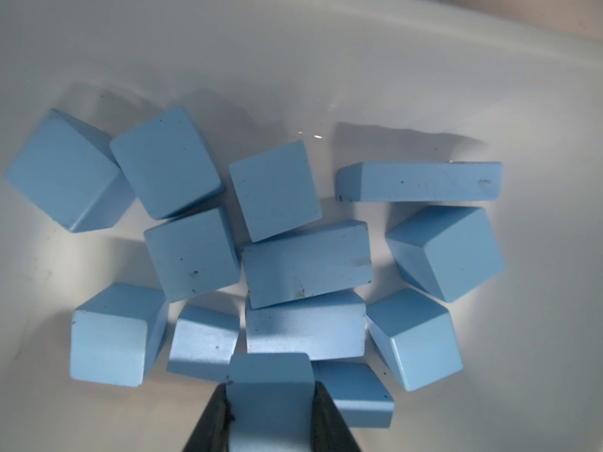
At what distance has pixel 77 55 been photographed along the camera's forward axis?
100 mm

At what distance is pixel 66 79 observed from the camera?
100mm

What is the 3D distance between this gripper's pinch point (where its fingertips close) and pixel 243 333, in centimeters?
4.6

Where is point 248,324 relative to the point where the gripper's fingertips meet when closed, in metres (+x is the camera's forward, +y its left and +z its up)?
(0.028, 0.014, 0.011)

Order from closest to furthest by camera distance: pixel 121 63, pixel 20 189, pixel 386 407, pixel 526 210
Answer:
pixel 20 189 → pixel 121 63 → pixel 386 407 → pixel 526 210

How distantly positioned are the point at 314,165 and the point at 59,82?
4.61 inches

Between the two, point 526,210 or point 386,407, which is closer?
point 386,407

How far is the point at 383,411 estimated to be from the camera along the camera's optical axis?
0.13 m

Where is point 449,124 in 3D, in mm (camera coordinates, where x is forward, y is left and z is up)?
(135, -69, 45)

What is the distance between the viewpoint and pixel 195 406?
132mm

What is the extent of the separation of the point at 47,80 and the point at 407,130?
16.3cm

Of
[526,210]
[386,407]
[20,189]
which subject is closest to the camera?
[20,189]

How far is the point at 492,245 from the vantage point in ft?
0.41

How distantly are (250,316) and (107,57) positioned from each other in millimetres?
125

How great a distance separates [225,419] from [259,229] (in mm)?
63

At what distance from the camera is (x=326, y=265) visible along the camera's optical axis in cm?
12.3

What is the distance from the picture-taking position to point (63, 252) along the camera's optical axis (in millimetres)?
108

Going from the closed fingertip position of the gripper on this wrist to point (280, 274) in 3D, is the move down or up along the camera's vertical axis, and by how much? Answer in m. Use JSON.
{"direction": "up", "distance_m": 0.034}

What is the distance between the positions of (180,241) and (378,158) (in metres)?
0.10

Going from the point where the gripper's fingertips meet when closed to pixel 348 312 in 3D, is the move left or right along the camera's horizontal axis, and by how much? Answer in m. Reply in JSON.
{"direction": "right", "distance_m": 0.035}

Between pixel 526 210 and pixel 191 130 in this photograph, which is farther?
pixel 526 210

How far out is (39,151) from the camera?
0.08 m

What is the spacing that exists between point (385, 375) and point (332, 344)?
4.5 centimetres

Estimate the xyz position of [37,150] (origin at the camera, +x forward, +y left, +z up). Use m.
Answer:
(0.083, 0.097, 0.026)

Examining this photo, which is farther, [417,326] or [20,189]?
[417,326]

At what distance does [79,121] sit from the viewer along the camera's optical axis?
95mm

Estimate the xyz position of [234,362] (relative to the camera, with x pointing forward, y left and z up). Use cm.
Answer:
(8.6, 2.4, -4.6)
